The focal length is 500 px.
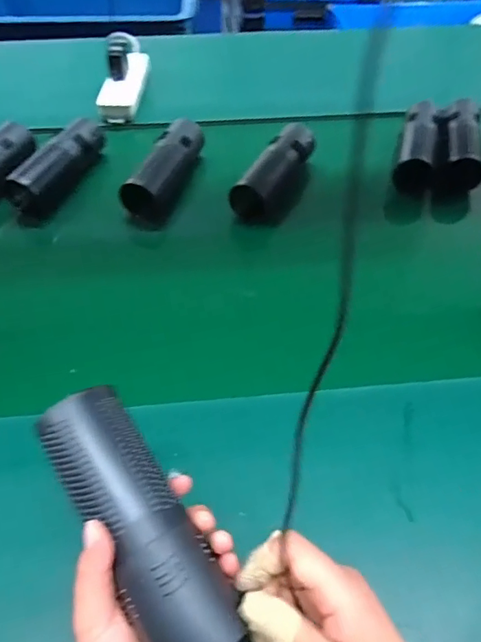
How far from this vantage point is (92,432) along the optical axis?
0.289 m

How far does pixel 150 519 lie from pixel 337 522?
193mm

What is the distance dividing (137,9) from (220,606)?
5.236ft

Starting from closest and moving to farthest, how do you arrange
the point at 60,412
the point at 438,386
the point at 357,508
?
the point at 60,412 < the point at 357,508 < the point at 438,386

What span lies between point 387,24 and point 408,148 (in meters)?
1.327

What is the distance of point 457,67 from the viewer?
4.691 feet

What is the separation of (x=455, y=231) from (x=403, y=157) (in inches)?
5.89

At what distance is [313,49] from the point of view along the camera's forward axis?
1309 millimetres

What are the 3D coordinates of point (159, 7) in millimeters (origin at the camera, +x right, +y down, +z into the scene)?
(-233, -902, 1428)

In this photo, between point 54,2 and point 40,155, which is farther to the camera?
point 54,2

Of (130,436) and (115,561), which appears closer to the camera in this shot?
(115,561)

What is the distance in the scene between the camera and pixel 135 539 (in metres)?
0.266

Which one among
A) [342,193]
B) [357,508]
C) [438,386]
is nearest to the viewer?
[357,508]

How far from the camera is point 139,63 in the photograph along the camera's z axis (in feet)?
2.893

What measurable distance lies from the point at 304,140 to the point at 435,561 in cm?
53.6

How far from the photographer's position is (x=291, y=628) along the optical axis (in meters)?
0.265

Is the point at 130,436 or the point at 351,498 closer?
the point at 130,436

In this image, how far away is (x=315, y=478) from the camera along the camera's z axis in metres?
0.416

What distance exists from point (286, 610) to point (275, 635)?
13mm

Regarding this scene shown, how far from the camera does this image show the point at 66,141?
2.244 ft

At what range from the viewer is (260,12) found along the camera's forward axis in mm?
1669

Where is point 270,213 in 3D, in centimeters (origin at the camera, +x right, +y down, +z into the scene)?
(4.0, -14.3, 65.8)

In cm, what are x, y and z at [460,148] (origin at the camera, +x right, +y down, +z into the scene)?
(31.0, -24.4, 70.1)
